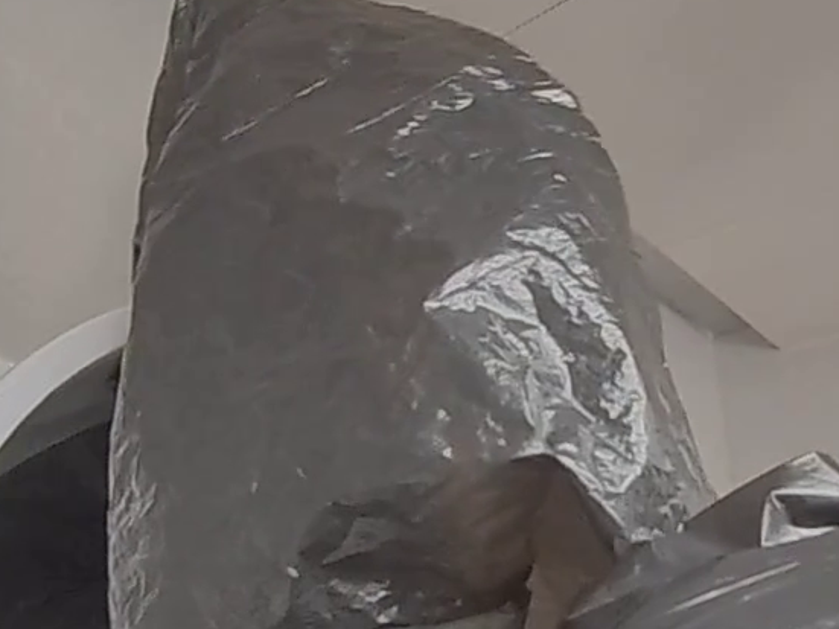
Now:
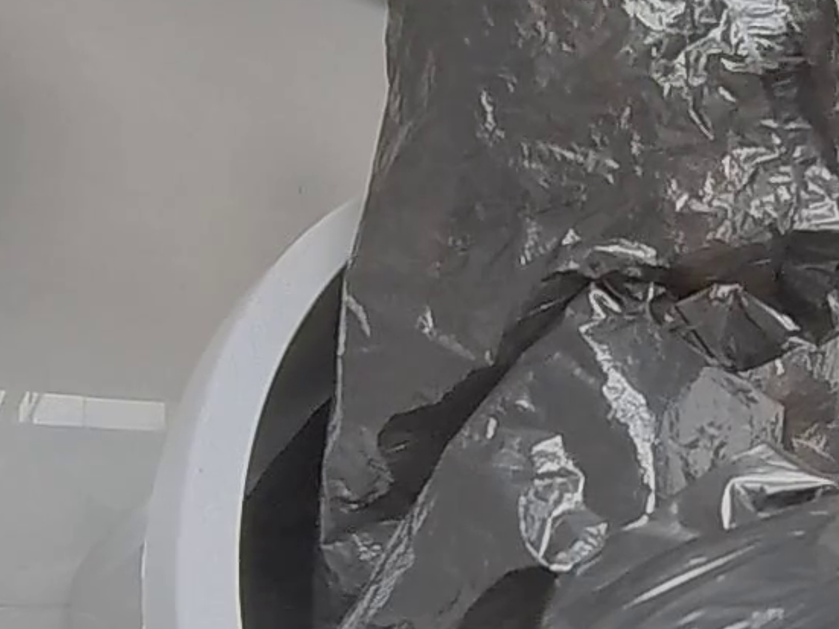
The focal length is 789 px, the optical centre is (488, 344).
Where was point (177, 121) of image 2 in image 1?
[61, 136]
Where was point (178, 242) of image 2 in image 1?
[33, 252]
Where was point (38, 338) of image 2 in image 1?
out of view
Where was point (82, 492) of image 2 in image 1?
out of view
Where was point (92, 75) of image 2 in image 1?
out of view
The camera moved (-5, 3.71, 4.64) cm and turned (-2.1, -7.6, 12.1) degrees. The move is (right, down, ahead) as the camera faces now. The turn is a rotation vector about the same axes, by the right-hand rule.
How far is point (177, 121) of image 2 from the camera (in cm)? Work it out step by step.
Same point in image 1: (61, 136)
Lens distortion: too large to triangulate
Depth by eye ~ 45.2 cm
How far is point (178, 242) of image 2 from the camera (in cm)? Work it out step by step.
Same point in image 1: (33, 252)
Lens distortion: too large to triangulate
Depth by eye ~ 42.3 cm
